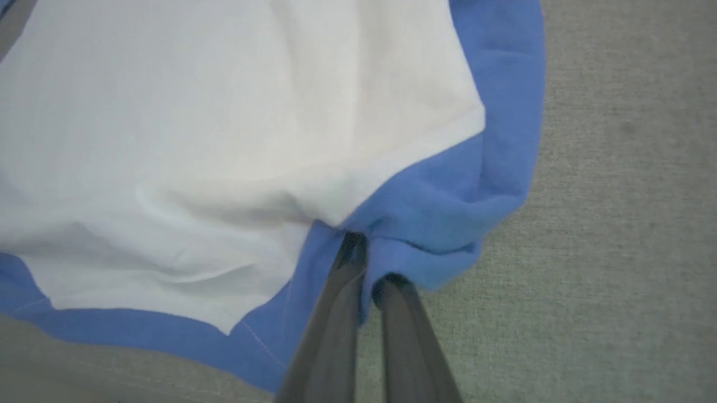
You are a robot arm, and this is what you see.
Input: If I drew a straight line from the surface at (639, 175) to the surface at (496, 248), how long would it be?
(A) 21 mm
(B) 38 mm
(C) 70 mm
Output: C
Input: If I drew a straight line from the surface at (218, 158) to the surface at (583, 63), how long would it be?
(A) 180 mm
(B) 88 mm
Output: A
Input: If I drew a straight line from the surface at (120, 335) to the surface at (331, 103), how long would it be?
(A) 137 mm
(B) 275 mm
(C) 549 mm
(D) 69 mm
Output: A
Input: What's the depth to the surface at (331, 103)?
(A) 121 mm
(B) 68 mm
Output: A
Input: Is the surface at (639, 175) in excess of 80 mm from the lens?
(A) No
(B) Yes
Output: B
